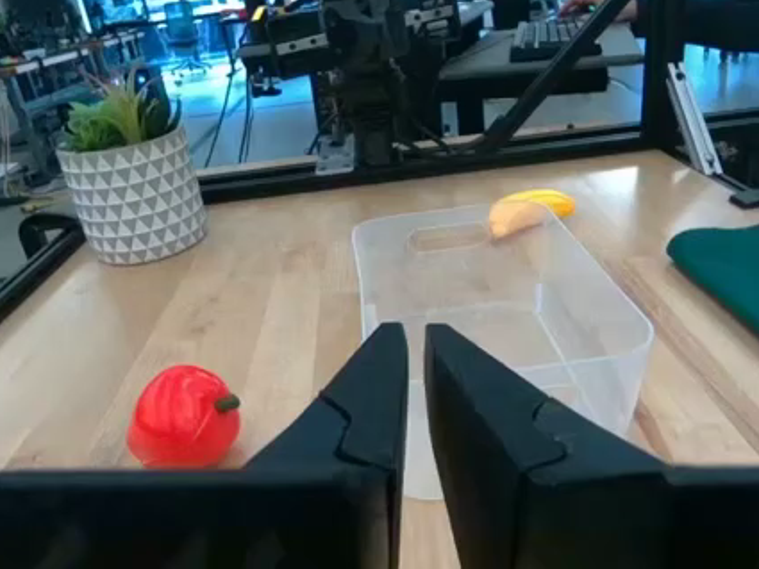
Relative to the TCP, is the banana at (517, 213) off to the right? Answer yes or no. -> Yes
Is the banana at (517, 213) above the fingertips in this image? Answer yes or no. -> Yes
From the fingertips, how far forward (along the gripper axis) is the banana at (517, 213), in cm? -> Approx. 29.7 cm
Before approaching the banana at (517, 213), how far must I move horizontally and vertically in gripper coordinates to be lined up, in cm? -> Right 9.6 cm and down 5.7 cm
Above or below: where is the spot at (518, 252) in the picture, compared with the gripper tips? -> Above
